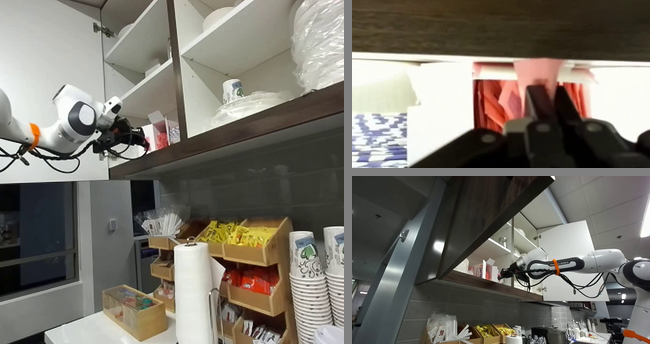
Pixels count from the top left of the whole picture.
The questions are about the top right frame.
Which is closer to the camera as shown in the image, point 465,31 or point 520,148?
point 520,148

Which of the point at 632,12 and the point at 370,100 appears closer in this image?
the point at 632,12

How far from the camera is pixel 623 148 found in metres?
0.121

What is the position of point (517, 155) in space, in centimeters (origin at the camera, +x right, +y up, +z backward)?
(0.5, -2.2, -12.4)

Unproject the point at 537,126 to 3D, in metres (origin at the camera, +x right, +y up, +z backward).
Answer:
(0.012, -0.014, -0.130)

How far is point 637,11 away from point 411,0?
0.360 feet

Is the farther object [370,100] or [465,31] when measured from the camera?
[370,100]

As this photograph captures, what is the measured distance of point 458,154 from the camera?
112 millimetres

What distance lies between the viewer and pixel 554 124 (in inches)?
5.26

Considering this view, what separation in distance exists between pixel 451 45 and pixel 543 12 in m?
0.048

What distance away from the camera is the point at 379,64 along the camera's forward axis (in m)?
0.248

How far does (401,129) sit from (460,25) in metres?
0.078

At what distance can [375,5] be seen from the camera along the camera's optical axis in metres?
0.175

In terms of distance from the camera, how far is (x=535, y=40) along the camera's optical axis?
0.613ft

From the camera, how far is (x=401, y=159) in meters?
0.223

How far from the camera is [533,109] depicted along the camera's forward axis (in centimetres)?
15.0

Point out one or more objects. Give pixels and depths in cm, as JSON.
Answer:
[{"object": "pink packet", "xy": [538, 72], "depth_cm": 18.2}]

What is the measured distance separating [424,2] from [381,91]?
0.266 ft
